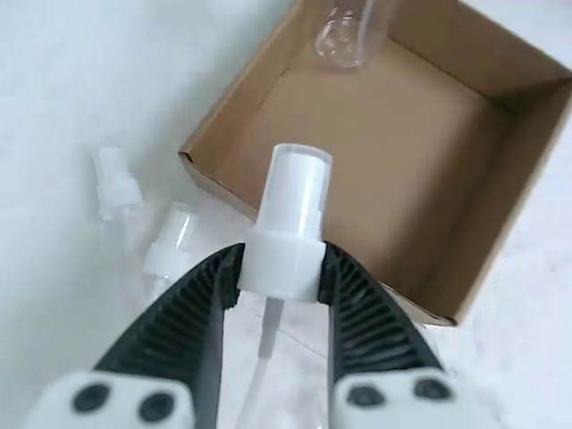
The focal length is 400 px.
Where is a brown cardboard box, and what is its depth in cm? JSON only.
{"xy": [440, 133], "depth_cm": 25.0}
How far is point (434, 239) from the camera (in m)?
0.237
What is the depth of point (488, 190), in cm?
23.4
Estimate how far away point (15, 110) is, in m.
0.240
